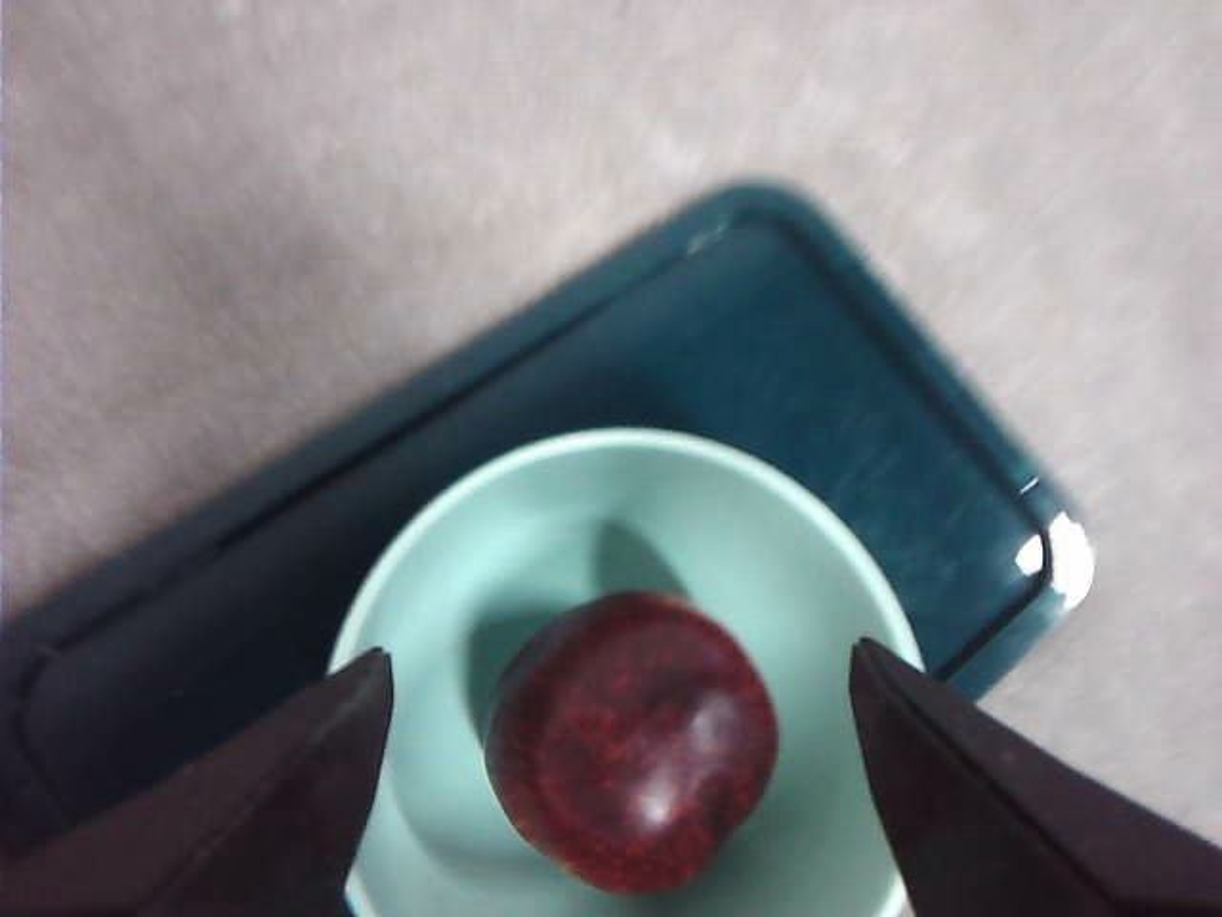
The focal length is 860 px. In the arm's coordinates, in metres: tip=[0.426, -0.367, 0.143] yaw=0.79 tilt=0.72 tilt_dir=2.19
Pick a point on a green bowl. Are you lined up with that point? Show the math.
Green bowl: at (802, 575)
Going straight down, the gripper lands at: (591, 701)
Gap right in the image ≈ 0.050 m
Gap up in the image ≈ 0.029 m
Image right, in the arm's axes = (cos(yaw), sin(yaw)) = (cos(0.79), sin(0.79)) = (0.704, 0.710)
Image up, in the arm's axes = (-sin(yaw), cos(yaw)) = (-0.710, 0.704)
Move = gap right × image right + gap up × image up = 0.050 × (0.704, 0.710) + 0.029 × (-0.710, 0.704) = (0.015, 0.056) m
New position = tip + move = (0.426, -0.367) + (0.015, 0.056) = (0.441, -0.311) m
Distance to move = √(0.015² + 0.056²) = 0.058 m
Lined up (within 0.02 m)? 0.058 ≥ 0.02, so no
